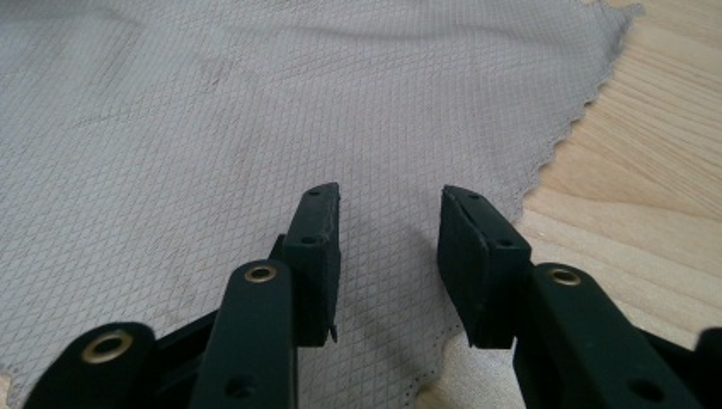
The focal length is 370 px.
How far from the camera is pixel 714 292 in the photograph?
0.357 ft

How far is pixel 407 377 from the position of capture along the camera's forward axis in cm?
9.6

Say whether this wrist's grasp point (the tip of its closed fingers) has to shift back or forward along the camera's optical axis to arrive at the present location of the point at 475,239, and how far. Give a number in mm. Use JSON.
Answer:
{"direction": "back", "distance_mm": 36}

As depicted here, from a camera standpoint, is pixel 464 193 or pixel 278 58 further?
pixel 278 58

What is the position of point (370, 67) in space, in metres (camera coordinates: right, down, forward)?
(0.005, -0.057, 0.153)

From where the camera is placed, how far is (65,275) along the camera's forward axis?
0.11 metres

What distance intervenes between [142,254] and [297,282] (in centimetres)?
6.5

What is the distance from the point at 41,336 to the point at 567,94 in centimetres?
19.5

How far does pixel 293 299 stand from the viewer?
0.228ft

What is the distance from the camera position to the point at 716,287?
0.11m

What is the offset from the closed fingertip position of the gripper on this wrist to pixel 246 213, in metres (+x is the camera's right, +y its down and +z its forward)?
(-0.045, -0.006, 0.005)

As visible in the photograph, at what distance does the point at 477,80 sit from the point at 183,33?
0.13 m

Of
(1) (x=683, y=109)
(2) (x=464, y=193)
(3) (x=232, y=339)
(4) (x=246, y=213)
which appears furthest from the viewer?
(1) (x=683, y=109)

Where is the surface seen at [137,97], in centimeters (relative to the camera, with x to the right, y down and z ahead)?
(-8.6, -4.2, 14.3)

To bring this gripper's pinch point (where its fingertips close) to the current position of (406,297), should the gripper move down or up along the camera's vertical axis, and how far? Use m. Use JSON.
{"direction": "down", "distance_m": 0.018}

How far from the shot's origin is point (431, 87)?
5.84 inches

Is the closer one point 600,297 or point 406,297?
point 600,297

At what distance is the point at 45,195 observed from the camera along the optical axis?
0.392 ft

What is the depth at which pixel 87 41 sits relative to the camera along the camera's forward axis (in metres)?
0.16

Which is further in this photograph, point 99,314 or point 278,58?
point 278,58

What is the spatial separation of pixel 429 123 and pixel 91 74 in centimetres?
13.8

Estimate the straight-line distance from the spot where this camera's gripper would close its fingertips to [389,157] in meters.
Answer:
0.03

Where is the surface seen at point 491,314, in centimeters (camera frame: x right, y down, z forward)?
(2.6, 2.2, 7.4)

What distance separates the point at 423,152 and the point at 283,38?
8.4cm

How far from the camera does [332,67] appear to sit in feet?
0.50

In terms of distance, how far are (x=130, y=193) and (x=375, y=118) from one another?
8.8 centimetres

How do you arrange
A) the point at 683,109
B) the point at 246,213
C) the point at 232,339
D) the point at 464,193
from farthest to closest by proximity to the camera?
the point at 683,109, the point at 246,213, the point at 464,193, the point at 232,339
